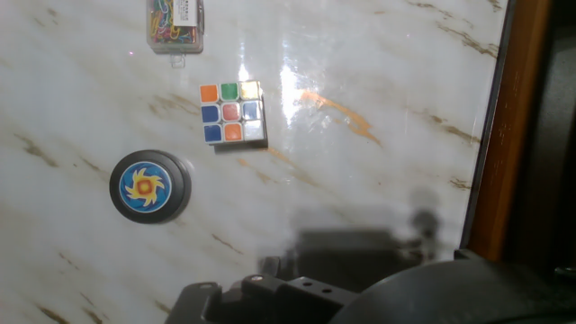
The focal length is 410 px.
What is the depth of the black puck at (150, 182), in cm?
40.4
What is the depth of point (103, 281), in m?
0.433
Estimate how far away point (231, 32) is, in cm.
42.3
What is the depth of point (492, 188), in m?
0.411
